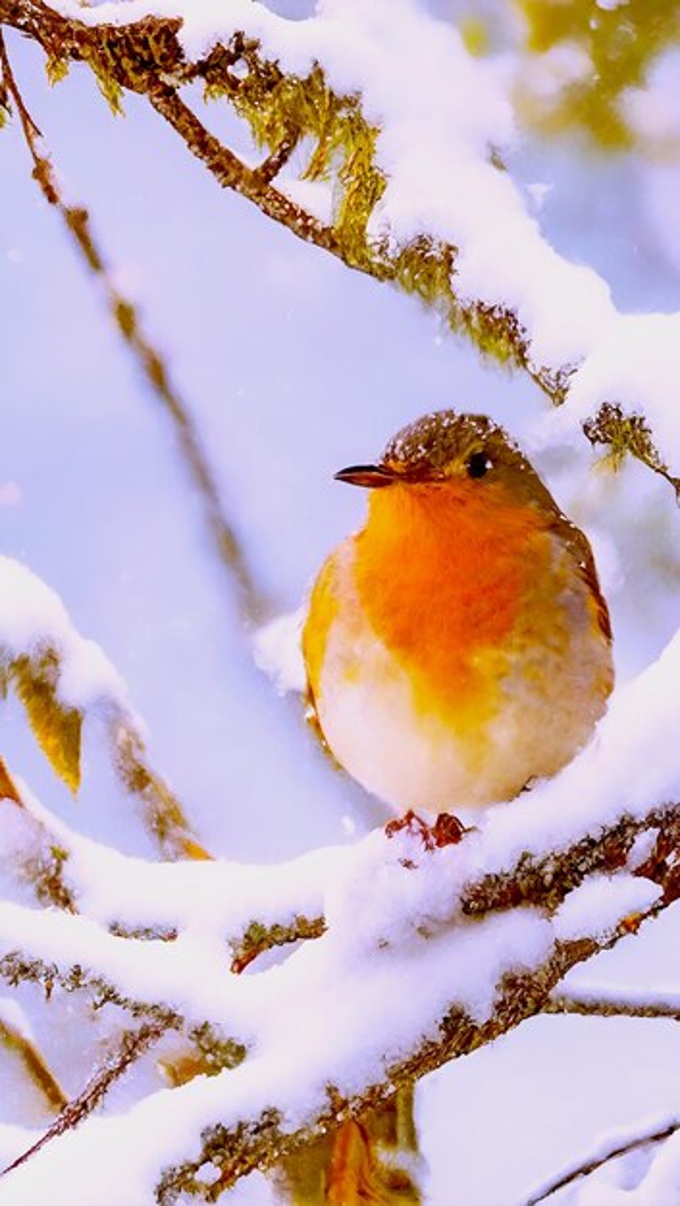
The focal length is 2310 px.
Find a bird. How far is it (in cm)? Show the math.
Pixel: (457, 623)
Edge pixels: (453, 812), (461, 415)
Size in pixels = √((461 − 453)² + (812 − 415)²) = 397 px
Actual size ≈ 10.0 cm
Distance = focal length × actual size / size in pixels = 2310 × 10.0 / 397 = 58.2 cm
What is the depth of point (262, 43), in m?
0.579
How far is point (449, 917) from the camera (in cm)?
49.2
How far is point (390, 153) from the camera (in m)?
0.578
